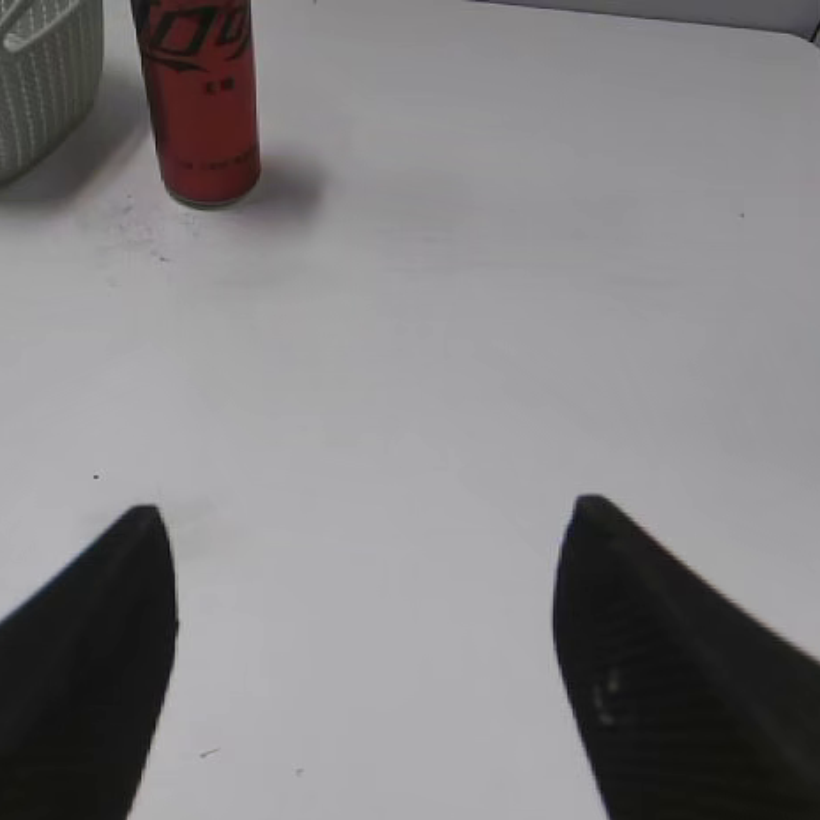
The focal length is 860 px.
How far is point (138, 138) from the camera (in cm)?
49.0
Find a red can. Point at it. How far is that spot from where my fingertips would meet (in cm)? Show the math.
Where the fingertips would meet: pixel (371, 573), depth: about 12.1 cm
Red can: pixel (197, 48), depth: about 39.0 cm
Forward = object depth - fingertip depth = 39.0 - 12.1 = 26.9 cm
Right of the fingertips: about -8.1 cm
Down from the fingertips: about -17.9 cm
Total distance = sqrt(forward^2 + right^2 + down^2) = sqrt(26.9^2 + (-8.1)^2 + (-17.9)^2) = 33.3 cm
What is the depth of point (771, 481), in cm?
36.9
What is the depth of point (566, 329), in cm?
41.7
